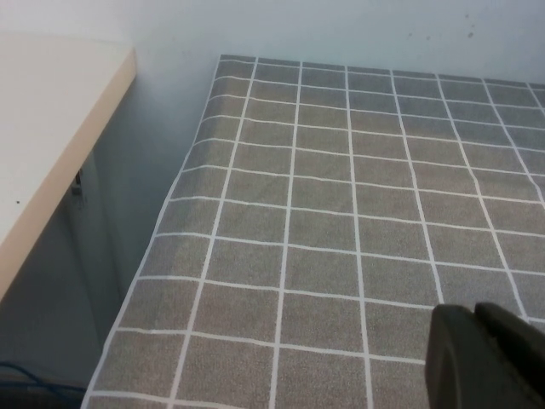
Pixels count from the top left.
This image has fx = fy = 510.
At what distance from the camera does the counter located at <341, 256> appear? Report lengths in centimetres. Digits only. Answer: 34.1
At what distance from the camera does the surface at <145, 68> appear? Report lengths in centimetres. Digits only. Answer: 58.6
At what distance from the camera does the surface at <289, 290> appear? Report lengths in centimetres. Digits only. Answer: 31.6
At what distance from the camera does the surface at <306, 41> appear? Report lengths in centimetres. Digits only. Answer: 55.3
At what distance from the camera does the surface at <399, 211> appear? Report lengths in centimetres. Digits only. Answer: 38.1
